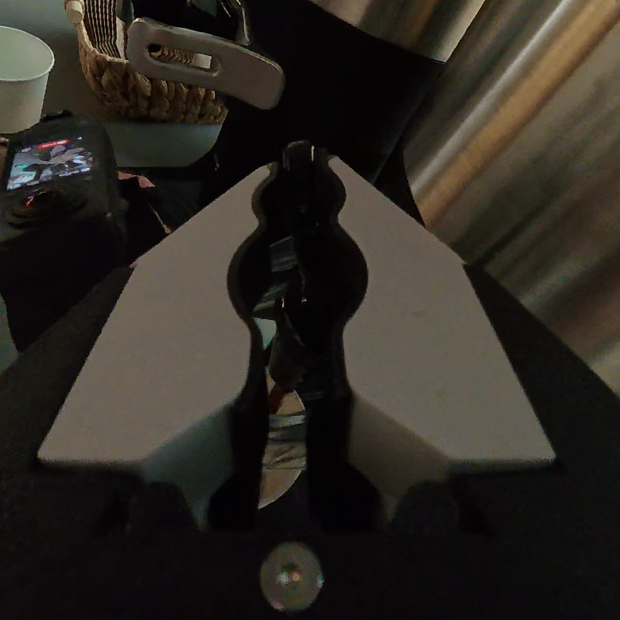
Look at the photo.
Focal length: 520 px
Input: Checking: how far is the spot at pixel (315, 33) from my camera right now? [cm] Reply in plain English.
Output: Its depth is about 30.4 centimetres.
Input: Which of the spot at pixel (373, 511) and the spot at pixel (222, 551) is at the front, depth-wise? Reply in plain English.
Output: The spot at pixel (222, 551) is the nearer one.
Input: Would you say the spot at pixel (295, 361) lies more than 10 centimetres from where the camera is? Answer yes or no.
Output: Yes.
Input: Is the spot at pixel (192, 349) or is the spot at pixel (93, 81) the farther one from the camera? Reply in plain English.
Output: The spot at pixel (93, 81) is the more distant one.
Input: How far from the camera would you say the spot at pixel (383, 515) is? [cm] Reply in plain English.
Output: I'd say 21.0 centimetres.
Input: Measure the straight-line distance from the spot at pixel (93, 81) to the spot at pixel (373, 511). [cm] Reply in plain English.
Output: Roughly 52.9 centimetres in a straight line.
